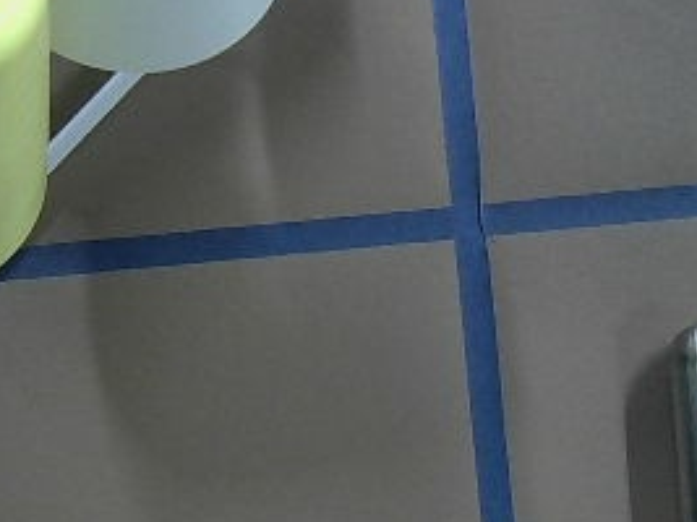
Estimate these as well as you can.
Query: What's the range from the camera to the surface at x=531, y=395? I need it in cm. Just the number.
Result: 36.1
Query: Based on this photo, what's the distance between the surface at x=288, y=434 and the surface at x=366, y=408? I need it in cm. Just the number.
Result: 2.5
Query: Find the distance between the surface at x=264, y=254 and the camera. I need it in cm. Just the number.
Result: 36.9
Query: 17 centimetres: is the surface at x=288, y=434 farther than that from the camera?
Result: yep
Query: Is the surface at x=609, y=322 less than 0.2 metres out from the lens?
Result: nope
